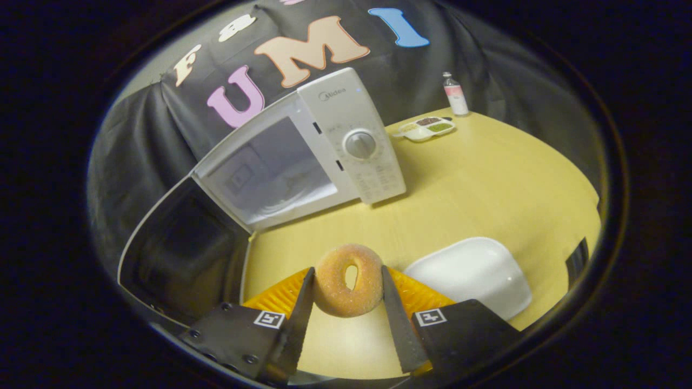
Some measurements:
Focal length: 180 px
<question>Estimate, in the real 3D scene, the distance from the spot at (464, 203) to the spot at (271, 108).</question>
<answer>35.7 centimetres</answer>
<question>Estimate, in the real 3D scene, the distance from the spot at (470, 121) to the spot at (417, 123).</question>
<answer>20.2 centimetres</answer>
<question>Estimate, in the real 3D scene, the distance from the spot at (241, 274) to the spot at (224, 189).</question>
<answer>25.4 centimetres</answer>
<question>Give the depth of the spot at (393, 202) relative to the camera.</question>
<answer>31.7 centimetres</answer>
